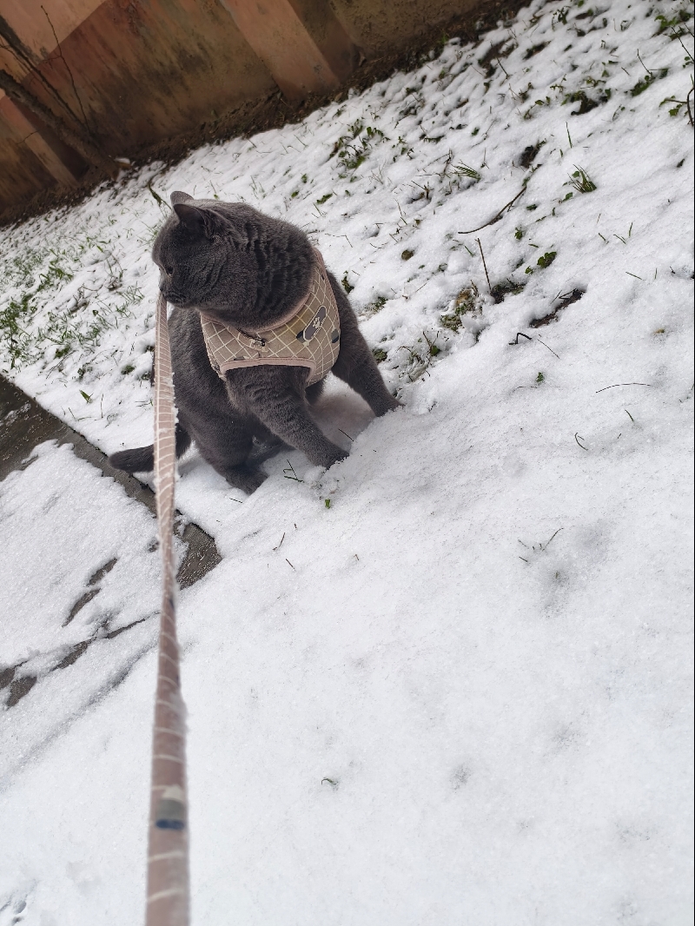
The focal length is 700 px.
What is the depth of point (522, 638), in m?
0.561
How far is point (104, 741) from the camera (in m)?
0.717
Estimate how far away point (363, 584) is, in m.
0.680
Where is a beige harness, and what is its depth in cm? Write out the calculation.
Location: (283, 337)
Edge pixels: (209, 360), (337, 317)
Apparent size = √((337 - 209)² + (360 - 317)²) = 135 px
Actual size ≈ 15.0 cm
Depth = focal length × actual size / apparent size = 700 × 15.0 / 135 = 77.8 cm
